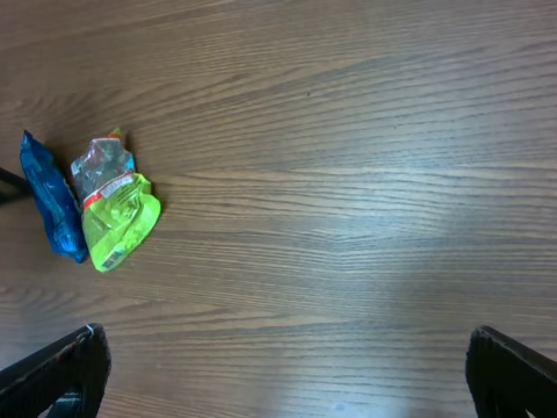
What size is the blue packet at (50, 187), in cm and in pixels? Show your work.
Real span ≈ 18.4 cm
Opposite edges: (32, 136), (77, 262)
Span in the image = √((77 - 32)² + (262 - 136)²) = 134 px
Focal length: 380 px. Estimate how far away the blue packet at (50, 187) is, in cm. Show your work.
Distance = focal length · real span / span in the image = 380 · 18.4 / 134 = 52.2 cm
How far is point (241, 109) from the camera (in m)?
0.458
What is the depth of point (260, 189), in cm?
44.5
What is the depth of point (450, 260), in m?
0.377
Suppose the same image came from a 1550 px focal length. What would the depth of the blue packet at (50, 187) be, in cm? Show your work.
Distance = focal length · real span / span in the image = 1550 · 18.4 / 134 = 212.8 cm
